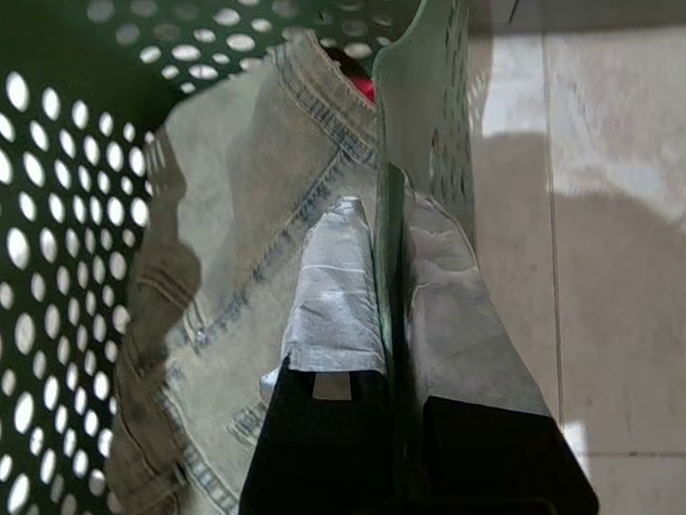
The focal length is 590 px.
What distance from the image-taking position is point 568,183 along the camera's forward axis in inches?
22.94

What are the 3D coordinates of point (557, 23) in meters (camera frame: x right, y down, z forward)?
(0.206, -0.225, 0.563)

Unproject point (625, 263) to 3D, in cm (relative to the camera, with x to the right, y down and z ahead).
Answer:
(27.0, 0.5, 56.9)

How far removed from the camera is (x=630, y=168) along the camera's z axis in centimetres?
57.6

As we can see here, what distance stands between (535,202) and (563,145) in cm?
6.3

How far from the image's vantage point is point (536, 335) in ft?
1.88

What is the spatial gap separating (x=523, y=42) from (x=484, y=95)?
68 mm

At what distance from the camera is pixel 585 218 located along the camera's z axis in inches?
22.74

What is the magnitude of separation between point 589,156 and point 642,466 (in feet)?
0.96

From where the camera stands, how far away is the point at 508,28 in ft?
1.91

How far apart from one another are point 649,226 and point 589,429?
7.89 inches

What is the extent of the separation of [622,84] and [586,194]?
11.6 centimetres

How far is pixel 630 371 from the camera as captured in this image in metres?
0.56

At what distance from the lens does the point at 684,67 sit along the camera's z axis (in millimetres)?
576

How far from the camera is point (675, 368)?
555 mm

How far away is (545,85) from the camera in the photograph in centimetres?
59.2

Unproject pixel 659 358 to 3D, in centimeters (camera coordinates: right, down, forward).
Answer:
(29.5, 9.3, 55.7)
